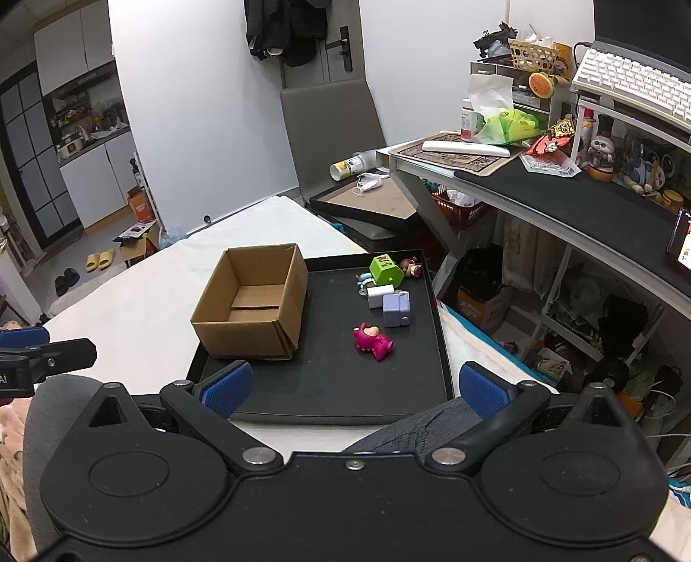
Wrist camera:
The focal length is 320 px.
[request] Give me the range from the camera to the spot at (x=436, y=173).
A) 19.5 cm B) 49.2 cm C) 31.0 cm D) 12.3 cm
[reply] B
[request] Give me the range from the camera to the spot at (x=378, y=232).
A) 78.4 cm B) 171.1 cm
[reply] A
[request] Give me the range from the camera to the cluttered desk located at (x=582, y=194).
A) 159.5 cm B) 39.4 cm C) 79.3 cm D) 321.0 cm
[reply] B
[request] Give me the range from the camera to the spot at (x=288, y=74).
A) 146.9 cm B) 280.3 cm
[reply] A
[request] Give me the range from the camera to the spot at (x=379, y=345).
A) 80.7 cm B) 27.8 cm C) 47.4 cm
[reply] C
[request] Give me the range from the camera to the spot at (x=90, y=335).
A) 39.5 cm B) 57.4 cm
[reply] B
